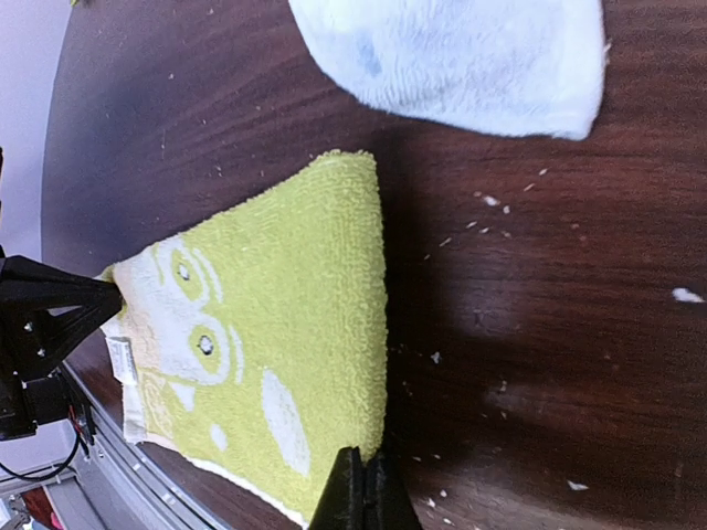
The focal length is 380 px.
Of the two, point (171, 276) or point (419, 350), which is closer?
point (419, 350)

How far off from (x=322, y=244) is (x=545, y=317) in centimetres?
6.3

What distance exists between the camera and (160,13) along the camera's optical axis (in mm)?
206

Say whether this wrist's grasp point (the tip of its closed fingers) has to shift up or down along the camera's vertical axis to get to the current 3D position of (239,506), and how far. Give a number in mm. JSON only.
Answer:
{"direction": "down", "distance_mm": 92}

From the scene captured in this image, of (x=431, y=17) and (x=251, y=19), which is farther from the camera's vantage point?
(x=251, y=19)

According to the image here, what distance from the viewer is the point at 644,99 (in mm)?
73

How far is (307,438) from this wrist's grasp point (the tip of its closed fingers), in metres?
0.024

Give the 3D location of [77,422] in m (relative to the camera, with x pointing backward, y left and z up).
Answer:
(-0.373, 0.378, -0.215)

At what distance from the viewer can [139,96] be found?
0.218 meters

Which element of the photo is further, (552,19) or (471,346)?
(471,346)

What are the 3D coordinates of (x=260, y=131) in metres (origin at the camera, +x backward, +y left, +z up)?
(-0.149, 0.042, 0.055)

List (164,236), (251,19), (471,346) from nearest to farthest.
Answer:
(471,346) < (251,19) < (164,236)

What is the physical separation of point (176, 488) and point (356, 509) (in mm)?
258

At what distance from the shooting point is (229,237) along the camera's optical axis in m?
0.124

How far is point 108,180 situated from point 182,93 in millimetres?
125

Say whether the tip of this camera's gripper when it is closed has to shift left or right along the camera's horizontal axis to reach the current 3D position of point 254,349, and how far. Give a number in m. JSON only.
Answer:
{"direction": "left", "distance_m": 0.037}

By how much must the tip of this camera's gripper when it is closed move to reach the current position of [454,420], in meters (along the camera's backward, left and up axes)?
(-0.017, -0.029, 0.004)

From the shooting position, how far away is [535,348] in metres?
0.095

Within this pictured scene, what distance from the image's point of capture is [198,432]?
0.160 m

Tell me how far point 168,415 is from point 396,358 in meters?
0.143

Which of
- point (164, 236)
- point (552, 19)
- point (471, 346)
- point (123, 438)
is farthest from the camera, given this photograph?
point (123, 438)

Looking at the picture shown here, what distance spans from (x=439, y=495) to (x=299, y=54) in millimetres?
176

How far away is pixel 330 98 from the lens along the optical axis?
127 millimetres

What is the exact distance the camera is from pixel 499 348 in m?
0.101

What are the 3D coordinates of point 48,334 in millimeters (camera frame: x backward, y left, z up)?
(-171, 190, -44)

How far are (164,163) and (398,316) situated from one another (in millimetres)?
167

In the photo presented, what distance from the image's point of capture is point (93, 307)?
0.601 ft
